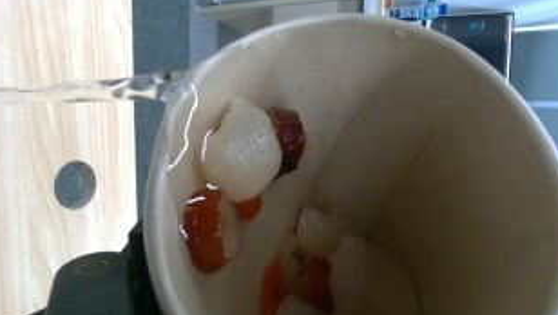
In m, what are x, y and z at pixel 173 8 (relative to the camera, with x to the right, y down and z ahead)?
(-0.387, -0.548, 1.471)

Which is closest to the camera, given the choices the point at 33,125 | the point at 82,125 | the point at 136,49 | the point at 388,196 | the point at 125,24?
the point at 388,196

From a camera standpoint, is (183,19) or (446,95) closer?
(446,95)

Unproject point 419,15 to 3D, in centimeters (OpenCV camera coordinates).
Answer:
(54.0, -54.6, 148.9)

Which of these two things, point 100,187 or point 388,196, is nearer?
point 388,196

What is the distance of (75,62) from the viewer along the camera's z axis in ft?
1.32

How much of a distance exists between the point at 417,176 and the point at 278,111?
0.04 m

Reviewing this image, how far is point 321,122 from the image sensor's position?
11.4 cm

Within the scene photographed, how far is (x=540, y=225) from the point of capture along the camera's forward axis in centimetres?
7.1

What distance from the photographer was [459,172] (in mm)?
94

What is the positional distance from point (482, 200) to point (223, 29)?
5.982ft

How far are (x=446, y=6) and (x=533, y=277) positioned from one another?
1.62m

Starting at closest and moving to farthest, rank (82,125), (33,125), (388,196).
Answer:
(388,196) → (33,125) → (82,125)

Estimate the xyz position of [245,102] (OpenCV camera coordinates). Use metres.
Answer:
(-0.008, -0.013, 0.093)

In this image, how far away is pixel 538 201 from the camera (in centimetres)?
7.2

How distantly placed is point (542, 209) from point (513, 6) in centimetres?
175.3

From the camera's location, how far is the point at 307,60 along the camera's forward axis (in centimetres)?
9.5

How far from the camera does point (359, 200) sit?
137 mm

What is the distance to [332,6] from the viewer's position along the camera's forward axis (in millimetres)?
1424

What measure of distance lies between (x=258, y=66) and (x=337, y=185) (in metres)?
0.06

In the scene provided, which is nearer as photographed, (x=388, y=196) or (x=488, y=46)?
(x=388, y=196)

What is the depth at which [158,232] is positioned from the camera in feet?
0.22
